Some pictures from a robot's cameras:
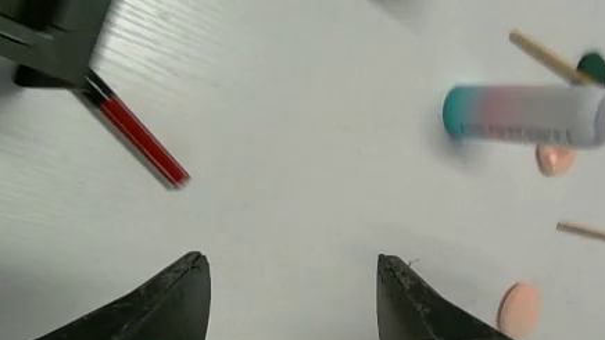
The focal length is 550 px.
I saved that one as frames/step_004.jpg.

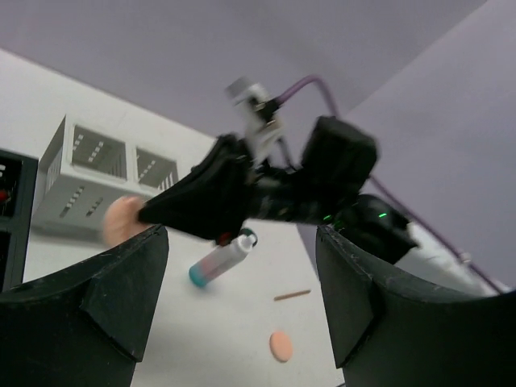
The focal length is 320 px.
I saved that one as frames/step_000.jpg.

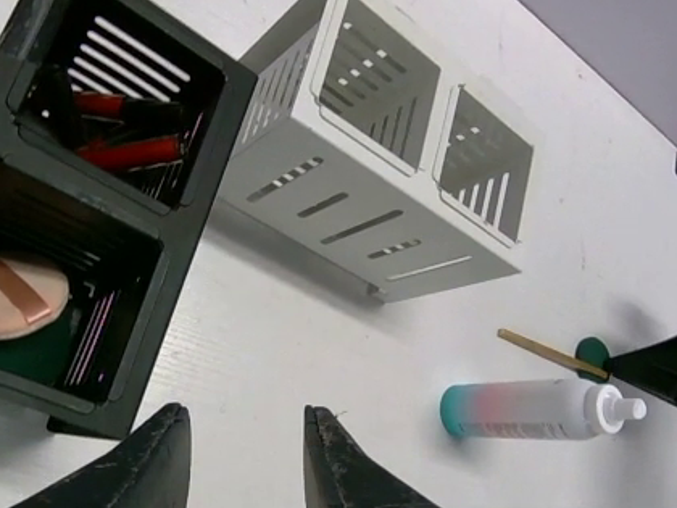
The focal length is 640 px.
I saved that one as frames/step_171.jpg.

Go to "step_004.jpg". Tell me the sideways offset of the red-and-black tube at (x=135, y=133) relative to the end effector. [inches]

left by 3.7 inches

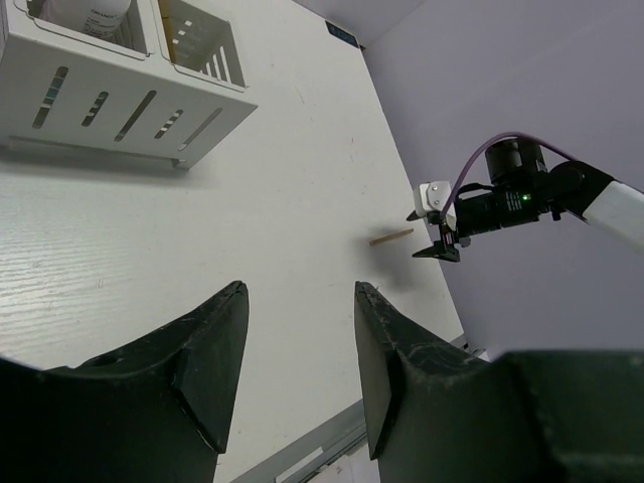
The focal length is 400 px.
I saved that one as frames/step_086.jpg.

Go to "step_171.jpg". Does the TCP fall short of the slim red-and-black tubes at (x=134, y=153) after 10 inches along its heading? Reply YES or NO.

NO

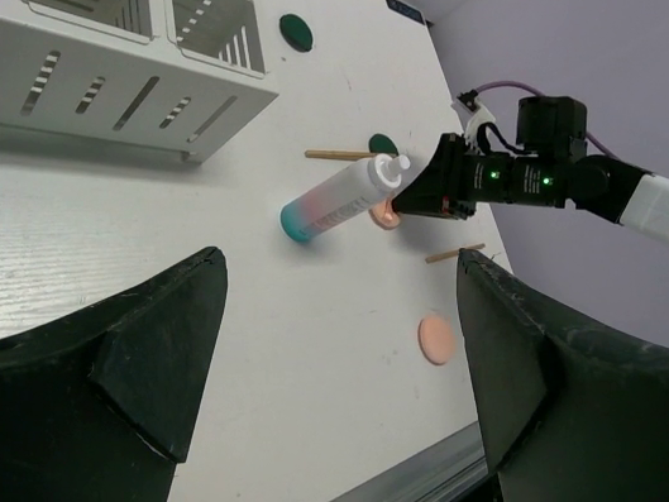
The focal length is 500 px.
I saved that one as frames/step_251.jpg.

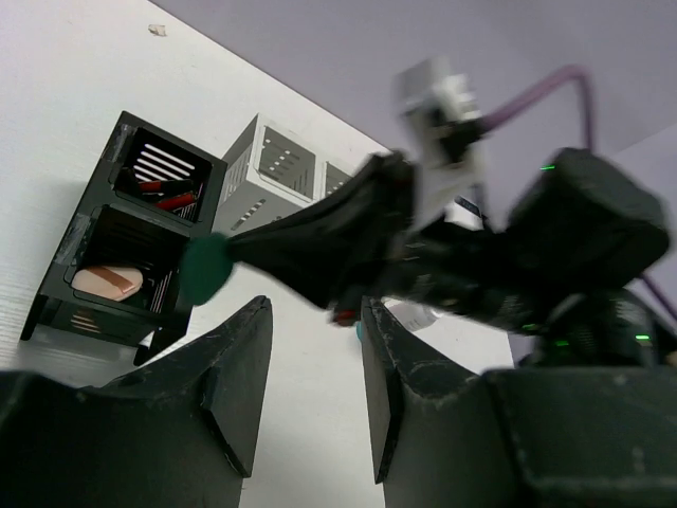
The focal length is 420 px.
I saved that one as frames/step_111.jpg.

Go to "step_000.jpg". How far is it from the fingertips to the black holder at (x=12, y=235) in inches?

10.9 inches

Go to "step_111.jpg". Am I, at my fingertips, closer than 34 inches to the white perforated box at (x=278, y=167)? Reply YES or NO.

YES

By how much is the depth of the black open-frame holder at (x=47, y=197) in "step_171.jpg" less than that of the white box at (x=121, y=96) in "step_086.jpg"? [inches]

1.7 inches

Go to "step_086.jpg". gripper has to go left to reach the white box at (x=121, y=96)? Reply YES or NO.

YES

